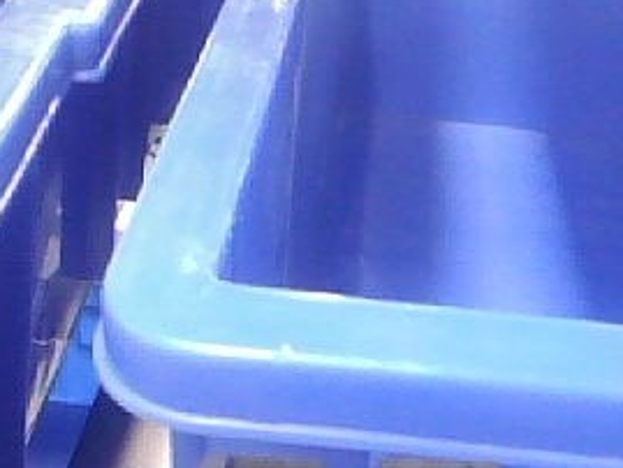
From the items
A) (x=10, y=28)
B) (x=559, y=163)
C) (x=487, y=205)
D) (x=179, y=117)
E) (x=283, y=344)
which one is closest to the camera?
(x=283, y=344)

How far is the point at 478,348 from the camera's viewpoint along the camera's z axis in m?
0.166

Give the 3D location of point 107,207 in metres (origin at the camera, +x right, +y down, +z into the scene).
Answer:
(-0.077, -0.010, 0.435)

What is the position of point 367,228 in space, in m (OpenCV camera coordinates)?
(0.025, -0.002, 0.521)

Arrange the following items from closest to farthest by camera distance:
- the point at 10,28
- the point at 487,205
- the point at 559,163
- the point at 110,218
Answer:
the point at 10,28 → the point at 110,218 → the point at 487,205 → the point at 559,163

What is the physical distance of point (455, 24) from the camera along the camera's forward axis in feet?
1.987

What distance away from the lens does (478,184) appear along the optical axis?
570mm

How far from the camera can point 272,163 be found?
25.8 cm

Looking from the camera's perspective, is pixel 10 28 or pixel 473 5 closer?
pixel 10 28

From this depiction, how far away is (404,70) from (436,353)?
467 millimetres

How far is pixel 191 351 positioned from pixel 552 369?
0.168ft

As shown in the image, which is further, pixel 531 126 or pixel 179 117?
pixel 531 126

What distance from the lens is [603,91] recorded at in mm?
619

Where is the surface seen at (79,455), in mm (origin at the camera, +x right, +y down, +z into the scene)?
(-72, 69, 356)

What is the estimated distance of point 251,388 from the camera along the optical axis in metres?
0.163

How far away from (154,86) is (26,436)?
0.209 m

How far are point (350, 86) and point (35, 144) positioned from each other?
37.7 cm

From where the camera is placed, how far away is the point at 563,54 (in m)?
0.611

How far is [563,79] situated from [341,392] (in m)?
0.485

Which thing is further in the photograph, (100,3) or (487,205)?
(487,205)

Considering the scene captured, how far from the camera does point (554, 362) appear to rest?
165 millimetres

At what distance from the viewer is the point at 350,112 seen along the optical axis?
1.991ft

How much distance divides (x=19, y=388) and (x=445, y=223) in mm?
272
